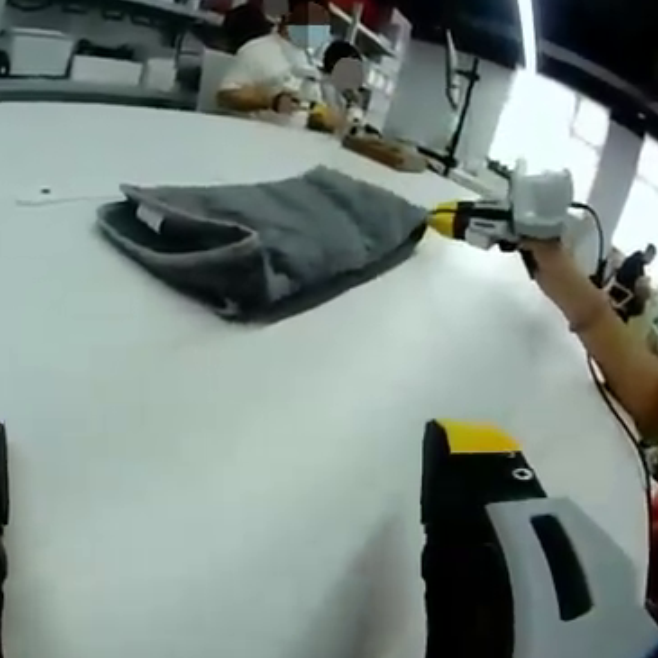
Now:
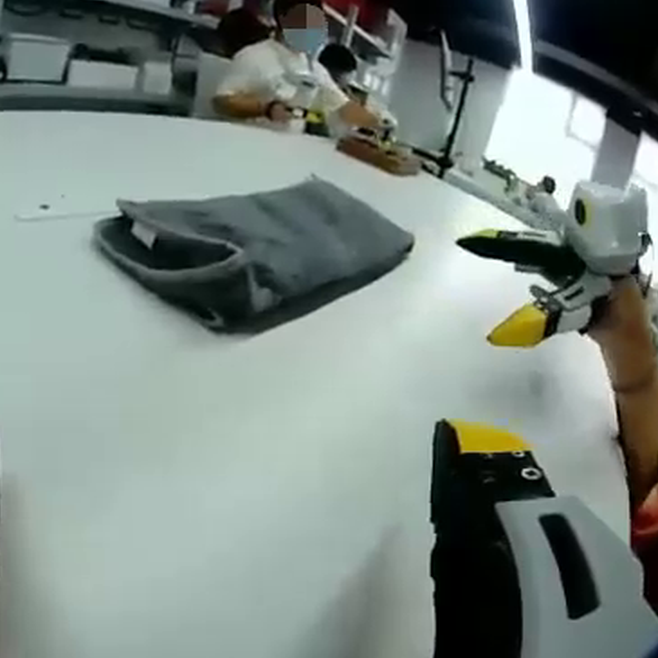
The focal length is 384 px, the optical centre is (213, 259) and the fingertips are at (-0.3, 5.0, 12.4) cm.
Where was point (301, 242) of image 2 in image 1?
[315, 229]
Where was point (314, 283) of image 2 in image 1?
[332, 271]
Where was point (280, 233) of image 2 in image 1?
[292, 220]
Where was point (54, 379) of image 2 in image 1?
[55, 369]
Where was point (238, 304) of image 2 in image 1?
[253, 290]
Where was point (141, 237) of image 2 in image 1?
[147, 220]
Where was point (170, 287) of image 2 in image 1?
[179, 272]
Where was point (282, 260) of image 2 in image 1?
[296, 246]
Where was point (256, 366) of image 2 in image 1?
[269, 356]
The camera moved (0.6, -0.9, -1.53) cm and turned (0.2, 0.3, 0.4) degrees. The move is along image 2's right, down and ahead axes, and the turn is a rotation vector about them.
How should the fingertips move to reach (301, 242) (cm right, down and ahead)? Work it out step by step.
In image 1: (315, 229)
Lens distortion: small
Without the rotation = (315, 229) rotated by (-0.2, -0.3, -0.4) degrees = (313, 230)
Parallax in x = 313 - 301 = 12 px
Pixels from centre = 313 - 213 = 100 px
Depth = (focal length * move right - pixels from centre * move ahead) / parallax = (384 * 0.6 - 100 * (-1.53)) / 12 = (230.4 - (-153)) / 12 = 383.4 / 12 = 31.9 cm
Right of the camera: about 7.5 cm
Down from the camera: about -1.5 cm
Offset = (right, down, depth) - fingertips = (7.5, -1.5, 31.9) - (-0.3, 5.0, 12.4) = (7.8, -6.5, 19.5) cm
Is that point where the fingertips would close? no
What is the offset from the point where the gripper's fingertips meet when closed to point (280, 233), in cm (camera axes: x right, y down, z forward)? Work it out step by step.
In image 1: (292, 220)
Lens distortion: small
Without the rotation = (292, 220) rotated by (-0.2, -0.3, -0.4) degrees = (290, 221)
Parallax in y = 221 - 233 = -12 px
Pixels from centre = 221 - 259 = -38 px
Depth = (focal length * move down - pixels from centre * move ahead) / parallax = (384 * (-0.9) - (-38) * (-1.53)) / (-12) = (-345.6 - 58.14) / (-12) = -403.74 / (-12) = 33.6 cm
Right of the camera = (x - centre x) * depth / focal length = (280 - 213) * 33.6 / 384 = 5.9 cm
Down from the camera = (y - centre y) * depth / focal length = (233 - 259) * 33.6 / 384 = -2.3 cm
Offset = (right, down, depth) - fingertips = (5.9, -2.3, 33.6) - (-0.3, 5.0, 12.4) = (6.2, -7.3, 21.2) cm
Is that point where the fingertips would close? no
